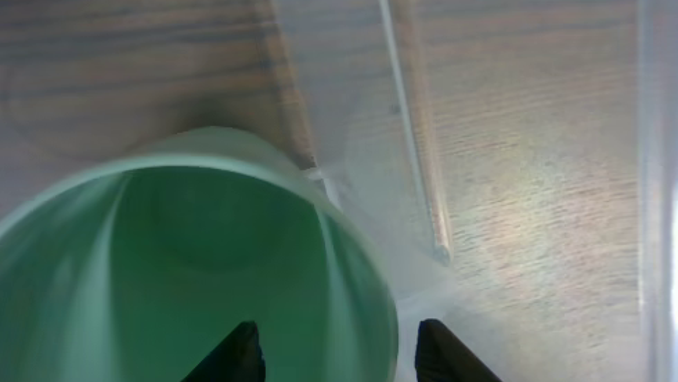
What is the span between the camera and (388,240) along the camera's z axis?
186 mm

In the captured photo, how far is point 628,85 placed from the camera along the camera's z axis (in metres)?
0.186

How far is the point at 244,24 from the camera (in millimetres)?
150

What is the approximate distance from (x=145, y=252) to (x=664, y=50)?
0.220 m

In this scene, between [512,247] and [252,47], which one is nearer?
[252,47]

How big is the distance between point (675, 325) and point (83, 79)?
300 millimetres

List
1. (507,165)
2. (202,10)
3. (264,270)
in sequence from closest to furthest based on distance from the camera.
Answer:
(202,10)
(264,270)
(507,165)

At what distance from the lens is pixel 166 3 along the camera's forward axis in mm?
143

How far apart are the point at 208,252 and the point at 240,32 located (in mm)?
79

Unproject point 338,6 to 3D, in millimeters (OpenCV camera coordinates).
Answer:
(0, -64, 154)

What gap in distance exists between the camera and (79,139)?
0.492ft

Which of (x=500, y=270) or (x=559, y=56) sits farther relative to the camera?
(x=500, y=270)

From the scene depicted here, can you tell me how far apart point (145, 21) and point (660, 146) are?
0.711 ft

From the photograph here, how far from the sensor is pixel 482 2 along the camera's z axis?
163mm

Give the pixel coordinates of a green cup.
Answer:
[150, 295]

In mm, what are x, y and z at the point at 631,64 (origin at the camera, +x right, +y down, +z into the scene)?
(122, -53, 183)

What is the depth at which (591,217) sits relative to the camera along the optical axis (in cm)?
20.3

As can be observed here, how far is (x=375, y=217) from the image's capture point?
18.2 centimetres
